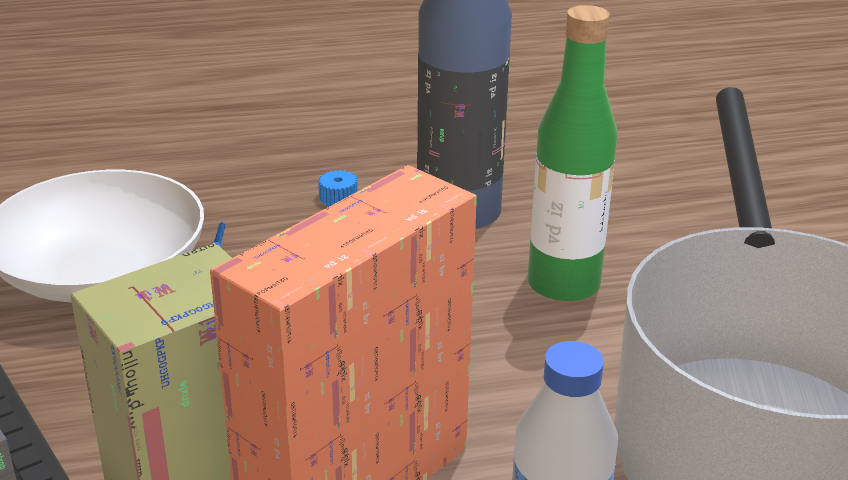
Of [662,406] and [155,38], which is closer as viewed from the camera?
[662,406]

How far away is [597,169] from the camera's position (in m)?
0.877

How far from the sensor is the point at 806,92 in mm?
1270

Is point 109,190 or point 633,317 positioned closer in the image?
point 633,317

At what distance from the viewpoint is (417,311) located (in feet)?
2.237

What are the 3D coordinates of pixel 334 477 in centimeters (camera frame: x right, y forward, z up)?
(-5.2, 68.0, -13.7)

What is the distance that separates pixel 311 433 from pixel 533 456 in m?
0.123

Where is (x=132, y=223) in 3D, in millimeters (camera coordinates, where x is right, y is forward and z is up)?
(-251, 1010, 14)

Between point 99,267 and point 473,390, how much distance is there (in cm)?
33.6

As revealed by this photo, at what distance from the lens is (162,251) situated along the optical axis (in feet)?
3.216

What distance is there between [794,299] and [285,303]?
41.4cm

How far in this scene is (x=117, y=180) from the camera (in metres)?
1.018

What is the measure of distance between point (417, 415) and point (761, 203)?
0.985 feet

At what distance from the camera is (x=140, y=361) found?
64.3cm

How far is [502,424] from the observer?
0.813 m

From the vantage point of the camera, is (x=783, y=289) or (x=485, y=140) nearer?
(x=783, y=289)

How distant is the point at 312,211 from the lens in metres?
1.049

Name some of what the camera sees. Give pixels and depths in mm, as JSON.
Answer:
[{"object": "bowl", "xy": [94, 229], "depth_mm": 1007}, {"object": "gear", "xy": [336, 186], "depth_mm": 1049}]
